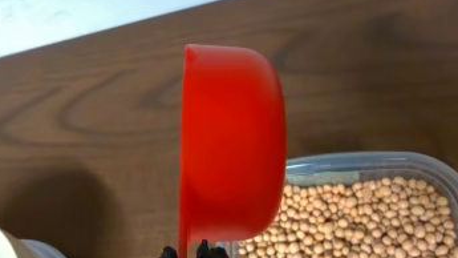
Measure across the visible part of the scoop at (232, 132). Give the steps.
Actual size ≈ 4.8 cm
Edge pixels: (231, 239), (234, 47)
Size in the image = √((234 - 231)² + (239 - 47)²) = 192 px
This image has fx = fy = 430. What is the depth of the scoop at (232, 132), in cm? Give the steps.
Distance = focal length × actual size / size in the image = 430 × 4.8 / 192 = 10.8 cm
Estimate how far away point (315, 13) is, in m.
0.416
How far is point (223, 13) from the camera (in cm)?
45.3
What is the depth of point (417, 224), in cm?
27.2
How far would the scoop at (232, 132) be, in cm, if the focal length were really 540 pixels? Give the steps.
Distance = focal length × actual size / size in the image = 540 × 4.8 / 192 = 13.5 cm
